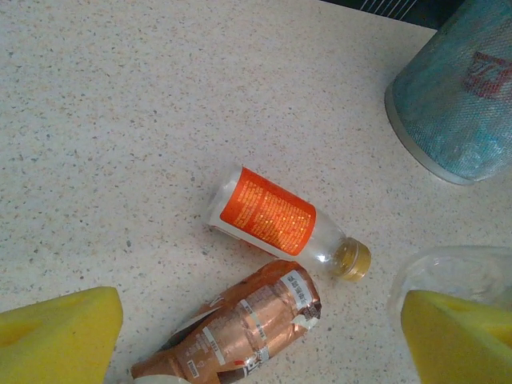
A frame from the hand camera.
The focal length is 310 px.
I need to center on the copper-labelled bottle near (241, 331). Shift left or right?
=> left
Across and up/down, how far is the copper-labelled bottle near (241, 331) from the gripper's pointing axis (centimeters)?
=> left by 1.2 cm, down by 10.3 cm
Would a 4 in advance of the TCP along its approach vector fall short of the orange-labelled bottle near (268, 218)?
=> yes
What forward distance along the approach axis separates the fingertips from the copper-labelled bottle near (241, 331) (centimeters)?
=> 7.3 cm
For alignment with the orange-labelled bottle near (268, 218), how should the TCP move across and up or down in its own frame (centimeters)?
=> right by 0.6 cm, down by 6.0 cm
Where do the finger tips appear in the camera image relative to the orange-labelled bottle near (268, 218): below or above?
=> below
